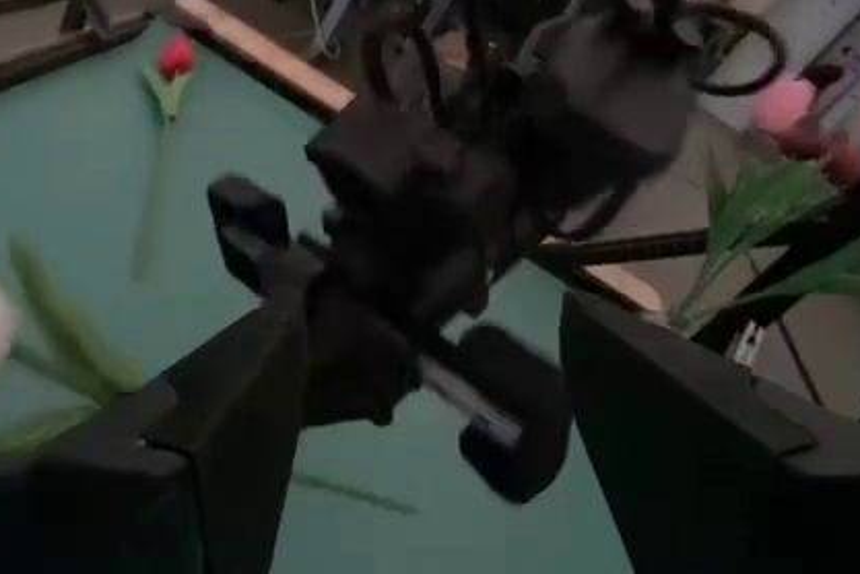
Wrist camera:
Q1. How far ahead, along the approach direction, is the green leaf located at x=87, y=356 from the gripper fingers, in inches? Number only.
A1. 10.1

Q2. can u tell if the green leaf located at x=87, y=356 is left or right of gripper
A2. left

